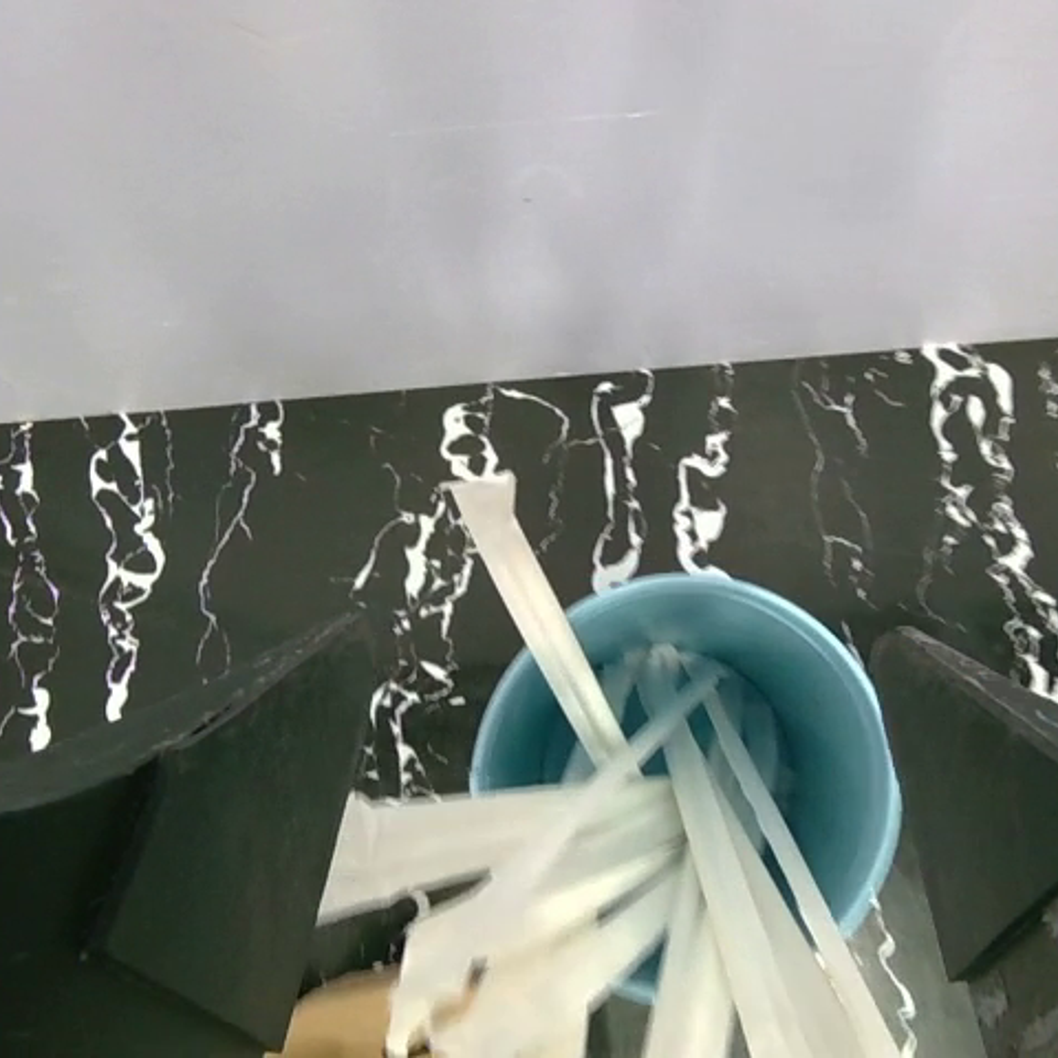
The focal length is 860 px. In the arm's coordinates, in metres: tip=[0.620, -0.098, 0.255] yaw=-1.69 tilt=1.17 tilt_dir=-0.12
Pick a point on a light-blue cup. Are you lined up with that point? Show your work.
Light-blue cup: at (845, 799)
Going straight down, the gripper lands at: (623, 741)
Gap right in the picture ≈ 0.063 m
Gap up in the picture ≈ -0.024 m
Picture right, in the arm's axes = (cos(yaw), sin(yaw)) = (cos(-1.69), sin(-1.69)) = (-0.119, -0.993)
Picture up, in the arm's axes = (-sin(yaw), cos(yaw)) = (0.993, -0.119)
Move = gap right × picture right + gap up × picture up = 0.063 × (-0.119, -0.993) + (-0.024) × (0.993, -0.119) = (-0.031, -0.060) m
New position = tip + move = (0.620, -0.098) + (-0.031, -0.060) = (0.589, -0.158) m
Length of the move = √((-0.031)² + (-0.060)²) = 0.068 m
Lined up (within 0.02 m)? 0.068 ≥ 0.02, so no
